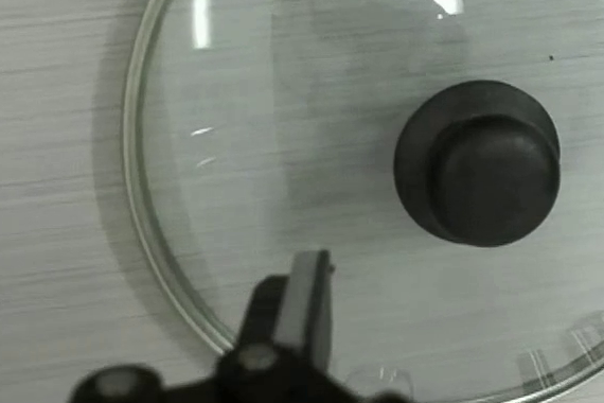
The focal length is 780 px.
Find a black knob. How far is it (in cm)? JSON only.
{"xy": [479, 151], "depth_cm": 25.0}
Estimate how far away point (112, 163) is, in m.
0.300
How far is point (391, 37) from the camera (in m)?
0.298
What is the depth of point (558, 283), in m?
0.337
